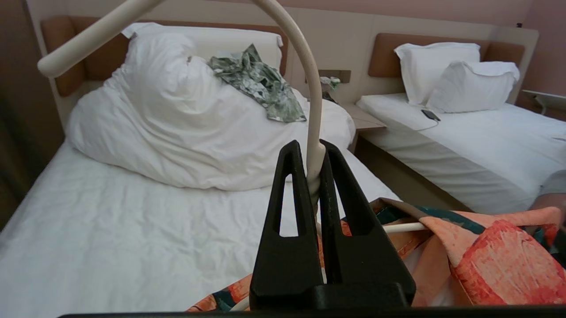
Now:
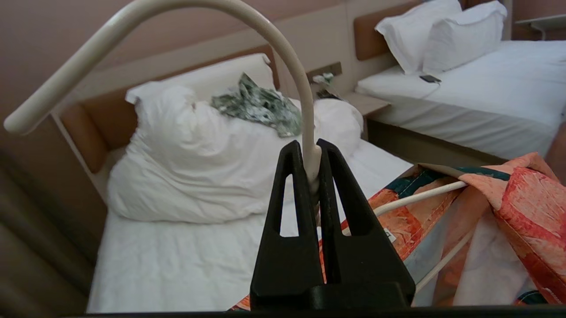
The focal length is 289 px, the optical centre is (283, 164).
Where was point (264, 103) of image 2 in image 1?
[263, 80]
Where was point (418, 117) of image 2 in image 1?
[408, 148]
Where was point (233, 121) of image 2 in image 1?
[225, 87]
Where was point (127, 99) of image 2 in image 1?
[123, 31]
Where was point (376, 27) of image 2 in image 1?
[395, 49]
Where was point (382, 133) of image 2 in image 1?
[368, 152]
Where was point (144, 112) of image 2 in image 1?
[135, 49]
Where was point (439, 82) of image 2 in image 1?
[438, 121]
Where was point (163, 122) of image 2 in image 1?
[151, 63]
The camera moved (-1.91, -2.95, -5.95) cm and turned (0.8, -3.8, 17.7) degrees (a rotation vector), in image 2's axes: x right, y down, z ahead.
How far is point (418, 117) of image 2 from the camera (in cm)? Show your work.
Match in image 1: (408, 148)
Lens distortion: small
Without the rotation = (408, 148) rotated by (-0.8, 3.8, -17.7) degrees = (420, 110)
Shift in y = 110 − 117 = -7 px, too small to triangulate
Depth ≈ 170.8 cm
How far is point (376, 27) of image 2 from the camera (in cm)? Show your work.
Match in image 1: (395, 49)
Lens distortion: small
Without the rotation = (395, 49) rotated by (-0.8, 3.8, -17.7) degrees = (376, 19)
Shift in y = 19 − 27 = -8 px, too small to triangulate
Depth ≈ 202.8 cm
